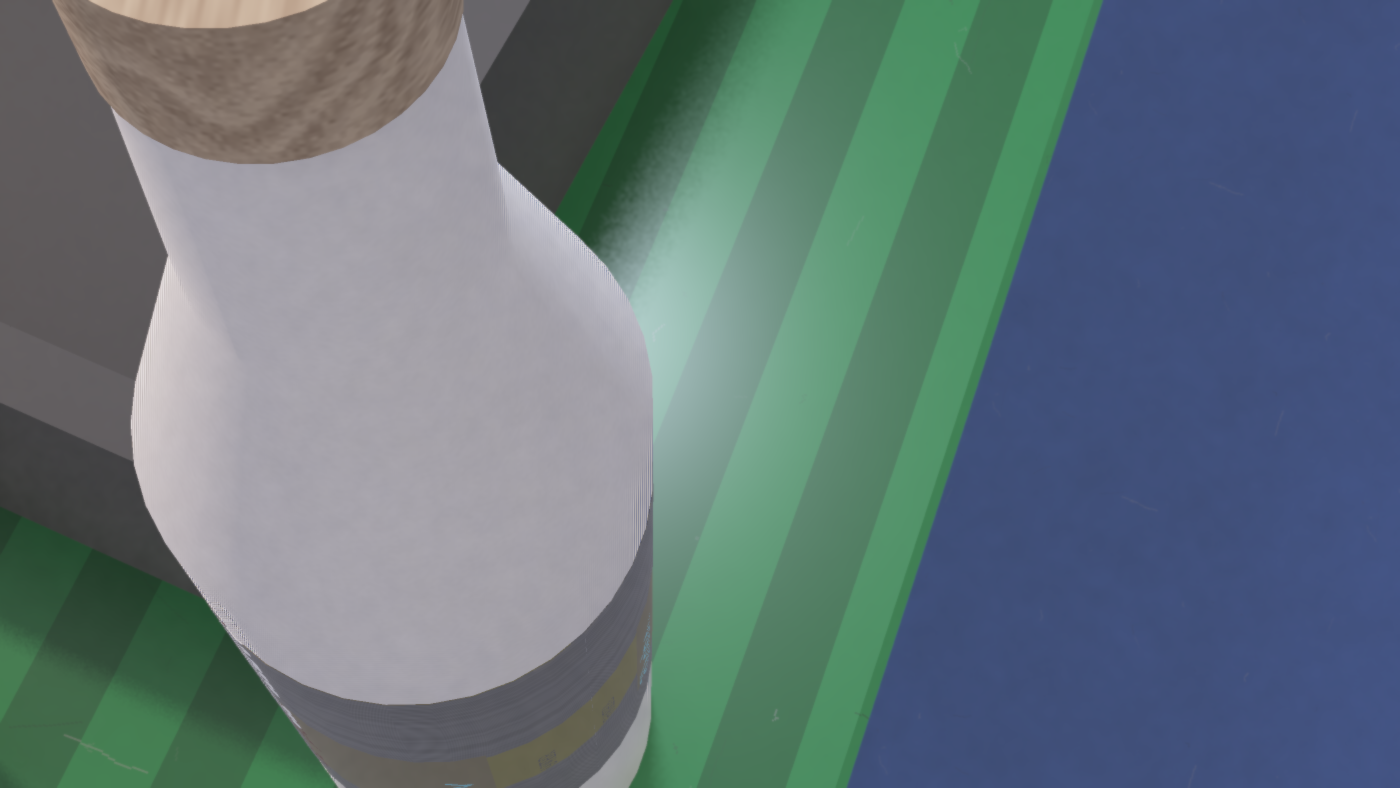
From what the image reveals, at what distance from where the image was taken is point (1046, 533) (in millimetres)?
1230

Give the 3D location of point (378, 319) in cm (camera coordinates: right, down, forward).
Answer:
(-2.8, -0.7, 16.1)

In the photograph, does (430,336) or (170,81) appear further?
(430,336)

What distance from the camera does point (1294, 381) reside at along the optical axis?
1.281 metres

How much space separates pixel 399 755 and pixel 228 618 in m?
0.043

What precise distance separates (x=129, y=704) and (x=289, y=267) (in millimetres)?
209

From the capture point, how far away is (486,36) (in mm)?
309

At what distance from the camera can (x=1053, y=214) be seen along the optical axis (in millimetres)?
1332

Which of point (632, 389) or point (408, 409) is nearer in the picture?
point (408, 409)

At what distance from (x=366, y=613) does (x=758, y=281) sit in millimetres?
193

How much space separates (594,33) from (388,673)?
0.592ft

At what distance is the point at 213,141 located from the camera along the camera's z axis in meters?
0.134

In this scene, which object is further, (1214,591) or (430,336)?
(1214,591)

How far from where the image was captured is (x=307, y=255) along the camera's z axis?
5.88 inches

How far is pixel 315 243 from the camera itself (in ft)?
0.486

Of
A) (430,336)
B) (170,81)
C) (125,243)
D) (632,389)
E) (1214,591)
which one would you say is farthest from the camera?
(1214,591)

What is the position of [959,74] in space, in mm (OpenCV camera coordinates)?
(56, -69, 398)

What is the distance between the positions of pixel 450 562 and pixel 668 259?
0.192 m

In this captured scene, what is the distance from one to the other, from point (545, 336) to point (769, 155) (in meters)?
0.211

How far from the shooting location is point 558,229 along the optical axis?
0.197m

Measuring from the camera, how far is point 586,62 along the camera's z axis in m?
0.359

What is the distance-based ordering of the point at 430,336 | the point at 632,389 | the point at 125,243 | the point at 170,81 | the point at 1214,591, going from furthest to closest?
the point at 1214,591
the point at 125,243
the point at 632,389
the point at 430,336
the point at 170,81

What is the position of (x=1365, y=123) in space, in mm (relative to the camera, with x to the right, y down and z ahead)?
(499, -203, 1372)
